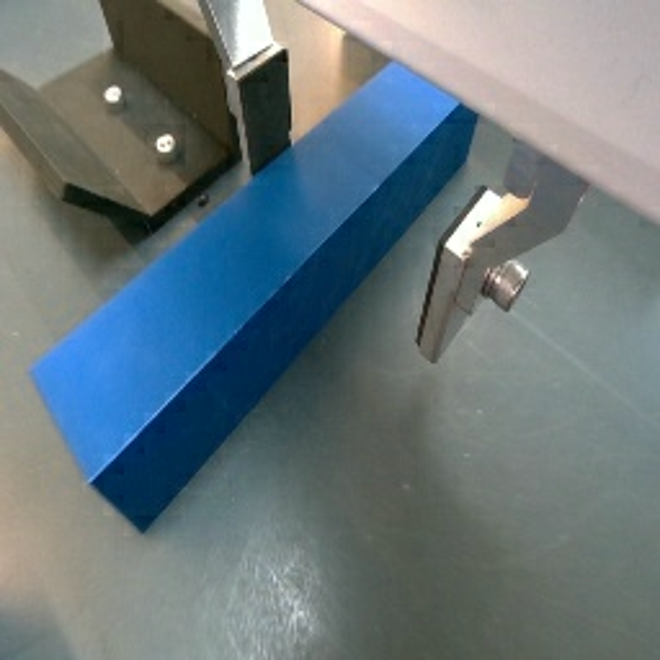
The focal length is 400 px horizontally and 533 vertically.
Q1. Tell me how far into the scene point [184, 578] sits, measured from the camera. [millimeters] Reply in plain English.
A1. The camera is separated from point [184, 578] by 124 mm.

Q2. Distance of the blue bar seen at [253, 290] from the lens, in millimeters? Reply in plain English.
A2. The z-distance from the camera to the blue bar seen at [253, 290] is 128 mm.

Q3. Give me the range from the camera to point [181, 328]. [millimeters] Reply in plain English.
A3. The range from the camera to point [181, 328] is 122 mm.

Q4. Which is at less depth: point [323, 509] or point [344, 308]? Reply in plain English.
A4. Of point [344, 308] and point [323, 509], the one nearer the lens is point [323, 509].

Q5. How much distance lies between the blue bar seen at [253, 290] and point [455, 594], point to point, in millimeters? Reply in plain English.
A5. In the real scene, the blue bar seen at [253, 290] and point [455, 594] are separated by 94 mm, point to point.

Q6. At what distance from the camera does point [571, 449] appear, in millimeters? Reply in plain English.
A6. From the viewpoint of this photo, point [571, 449] is 142 mm away.

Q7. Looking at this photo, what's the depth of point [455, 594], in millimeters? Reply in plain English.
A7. The estimated depth of point [455, 594] from the camera is 122 mm.

